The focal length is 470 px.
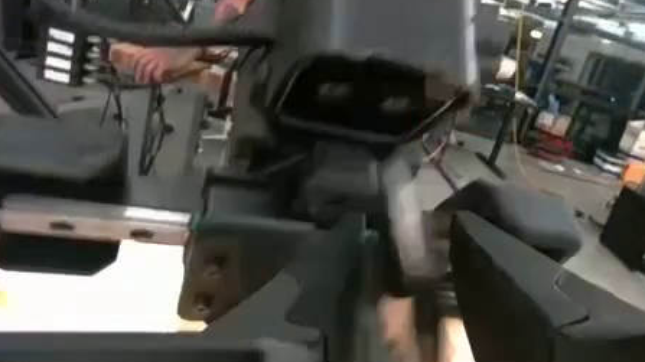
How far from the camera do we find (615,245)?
3.176m

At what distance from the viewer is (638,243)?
9.843 feet

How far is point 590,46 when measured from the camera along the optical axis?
4685 mm

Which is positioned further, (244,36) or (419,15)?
(244,36)

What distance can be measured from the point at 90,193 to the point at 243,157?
42 mm

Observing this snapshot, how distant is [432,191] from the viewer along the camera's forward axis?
3.544 meters

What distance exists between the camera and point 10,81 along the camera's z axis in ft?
1.431

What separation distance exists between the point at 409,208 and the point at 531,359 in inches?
3.17

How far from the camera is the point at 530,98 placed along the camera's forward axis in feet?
15.908

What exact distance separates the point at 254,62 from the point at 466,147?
16.375 ft

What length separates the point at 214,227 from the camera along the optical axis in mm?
130

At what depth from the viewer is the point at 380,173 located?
0.486 feet

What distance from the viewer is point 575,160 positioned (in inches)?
202.98

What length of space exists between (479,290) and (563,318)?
0.091ft

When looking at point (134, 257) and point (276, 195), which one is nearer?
point (276, 195)

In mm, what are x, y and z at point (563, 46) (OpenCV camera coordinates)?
(2595, -1441, 4708)

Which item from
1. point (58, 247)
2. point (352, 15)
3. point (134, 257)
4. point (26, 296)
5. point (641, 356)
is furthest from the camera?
point (134, 257)

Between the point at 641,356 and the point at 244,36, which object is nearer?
the point at 641,356

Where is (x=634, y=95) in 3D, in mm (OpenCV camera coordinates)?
(3439, -933, 4758)

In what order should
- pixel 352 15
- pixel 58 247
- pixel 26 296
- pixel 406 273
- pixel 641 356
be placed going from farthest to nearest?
1. pixel 26 296
2. pixel 58 247
3. pixel 406 273
4. pixel 352 15
5. pixel 641 356

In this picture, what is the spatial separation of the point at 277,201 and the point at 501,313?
0.081 meters

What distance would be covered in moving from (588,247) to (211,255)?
365.1cm

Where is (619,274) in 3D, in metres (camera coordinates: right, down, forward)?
(1.952, 0.620, 2.903)
